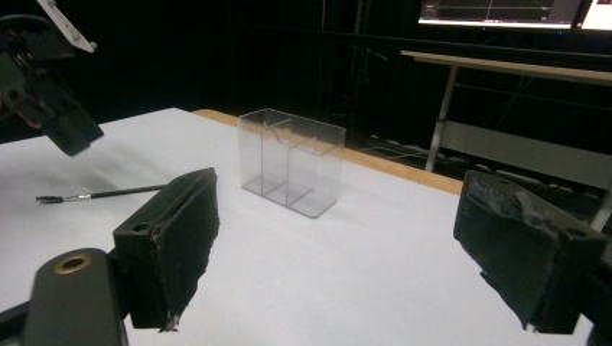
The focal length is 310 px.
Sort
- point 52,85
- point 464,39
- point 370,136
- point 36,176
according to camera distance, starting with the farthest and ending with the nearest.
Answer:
point 370,136 > point 464,39 > point 36,176 > point 52,85

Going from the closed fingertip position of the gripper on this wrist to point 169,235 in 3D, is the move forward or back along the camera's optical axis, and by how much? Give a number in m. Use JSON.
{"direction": "back", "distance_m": 0.045}

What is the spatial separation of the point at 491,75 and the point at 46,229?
6.483 feet

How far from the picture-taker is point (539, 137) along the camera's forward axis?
67.17 inches

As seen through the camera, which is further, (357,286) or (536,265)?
(357,286)

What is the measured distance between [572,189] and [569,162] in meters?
0.538

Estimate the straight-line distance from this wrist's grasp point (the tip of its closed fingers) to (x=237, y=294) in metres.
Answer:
0.203

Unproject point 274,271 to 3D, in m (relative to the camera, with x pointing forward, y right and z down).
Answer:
(0.301, -0.029, 0.095)

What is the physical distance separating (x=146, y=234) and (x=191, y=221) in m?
0.016

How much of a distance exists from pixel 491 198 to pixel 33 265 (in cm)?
37.5

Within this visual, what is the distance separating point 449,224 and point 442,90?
5.692 feet

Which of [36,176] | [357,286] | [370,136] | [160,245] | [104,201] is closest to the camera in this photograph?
[160,245]

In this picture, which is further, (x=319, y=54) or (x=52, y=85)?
(x=319, y=54)

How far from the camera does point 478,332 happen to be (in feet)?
0.831

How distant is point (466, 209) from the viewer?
0.088 meters

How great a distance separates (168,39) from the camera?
105.1cm

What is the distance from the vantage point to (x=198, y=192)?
81 millimetres

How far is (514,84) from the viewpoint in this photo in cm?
166.5

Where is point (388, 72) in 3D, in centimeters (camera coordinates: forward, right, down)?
(196.9, 52.5, -62.9)

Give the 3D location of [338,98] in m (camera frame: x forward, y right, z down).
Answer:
(1.767, 0.186, -0.416)

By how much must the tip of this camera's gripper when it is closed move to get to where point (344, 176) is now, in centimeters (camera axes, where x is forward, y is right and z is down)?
(37.5, 5.1, 0.0)

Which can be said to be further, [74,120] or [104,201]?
[104,201]

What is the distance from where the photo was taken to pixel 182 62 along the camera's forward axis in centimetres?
112.6

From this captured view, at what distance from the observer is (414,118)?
2.030m

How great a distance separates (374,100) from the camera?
1947 mm

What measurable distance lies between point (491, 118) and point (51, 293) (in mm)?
2087

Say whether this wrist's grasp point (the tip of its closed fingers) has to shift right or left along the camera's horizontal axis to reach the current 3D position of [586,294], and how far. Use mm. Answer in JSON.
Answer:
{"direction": "right", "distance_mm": 47}
